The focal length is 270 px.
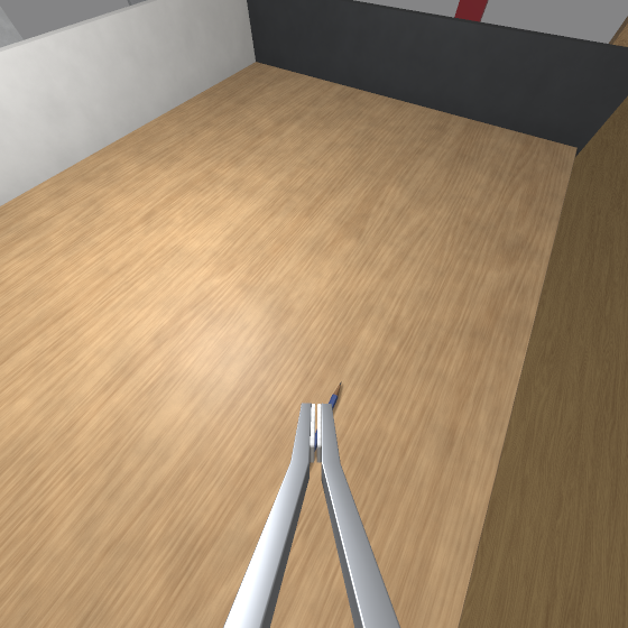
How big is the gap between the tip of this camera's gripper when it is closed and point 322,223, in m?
0.48

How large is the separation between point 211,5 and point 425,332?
1025 millimetres

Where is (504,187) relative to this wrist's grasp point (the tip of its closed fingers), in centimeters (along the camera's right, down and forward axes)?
(41.5, -31.6, 47.4)

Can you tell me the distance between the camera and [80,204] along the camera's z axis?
1.842 ft

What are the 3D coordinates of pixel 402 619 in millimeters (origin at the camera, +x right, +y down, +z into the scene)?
(86, 300, 261)

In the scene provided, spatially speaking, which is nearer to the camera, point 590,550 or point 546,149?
point 546,149

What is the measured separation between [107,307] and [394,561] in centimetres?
52.8

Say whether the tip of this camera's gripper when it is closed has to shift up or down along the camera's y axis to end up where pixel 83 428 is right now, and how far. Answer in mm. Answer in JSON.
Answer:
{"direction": "down", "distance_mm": 110}

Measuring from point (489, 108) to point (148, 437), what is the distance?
1.02 meters

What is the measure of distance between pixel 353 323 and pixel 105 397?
1.205 ft

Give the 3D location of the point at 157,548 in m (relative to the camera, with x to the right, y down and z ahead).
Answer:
(-0.169, 0.254, 0.288)

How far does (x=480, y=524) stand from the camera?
0.976ft

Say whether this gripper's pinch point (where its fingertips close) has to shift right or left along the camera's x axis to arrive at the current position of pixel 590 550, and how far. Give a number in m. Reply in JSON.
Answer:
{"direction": "right", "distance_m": 0.839}

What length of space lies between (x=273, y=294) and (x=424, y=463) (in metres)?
0.32

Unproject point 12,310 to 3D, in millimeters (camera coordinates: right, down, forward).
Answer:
(-493, -6, 436)

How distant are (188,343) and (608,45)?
98.0cm

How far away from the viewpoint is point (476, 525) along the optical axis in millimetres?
297

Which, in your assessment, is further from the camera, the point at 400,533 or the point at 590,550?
the point at 590,550

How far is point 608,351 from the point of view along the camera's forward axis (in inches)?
44.15

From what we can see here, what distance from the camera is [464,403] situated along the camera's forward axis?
36.1 cm

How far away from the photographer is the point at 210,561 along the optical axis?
28.3 cm

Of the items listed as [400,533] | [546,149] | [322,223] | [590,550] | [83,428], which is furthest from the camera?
[590,550]

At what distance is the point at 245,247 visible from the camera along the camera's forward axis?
50.1cm

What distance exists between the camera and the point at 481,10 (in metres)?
1.81

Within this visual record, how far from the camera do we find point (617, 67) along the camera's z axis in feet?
1.77

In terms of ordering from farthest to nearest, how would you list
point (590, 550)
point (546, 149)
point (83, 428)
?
point (590, 550), point (546, 149), point (83, 428)
